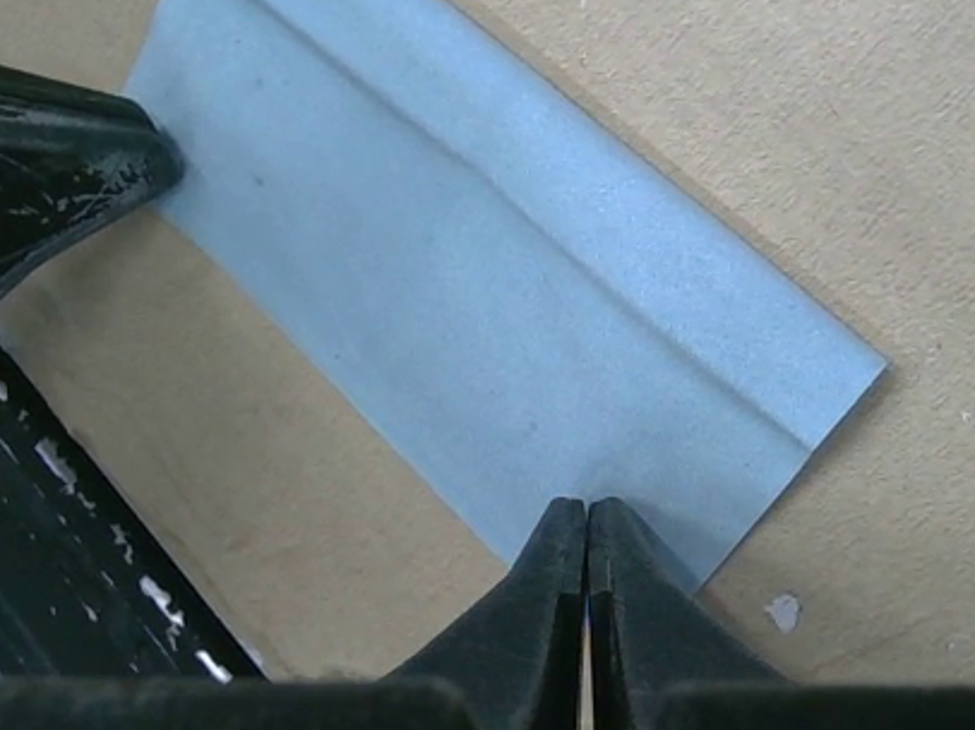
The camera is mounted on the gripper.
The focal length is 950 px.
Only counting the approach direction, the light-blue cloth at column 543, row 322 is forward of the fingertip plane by 2.5 centimetres.
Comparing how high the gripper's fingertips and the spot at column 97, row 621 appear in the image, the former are higher.
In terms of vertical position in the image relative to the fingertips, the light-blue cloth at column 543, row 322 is further up.
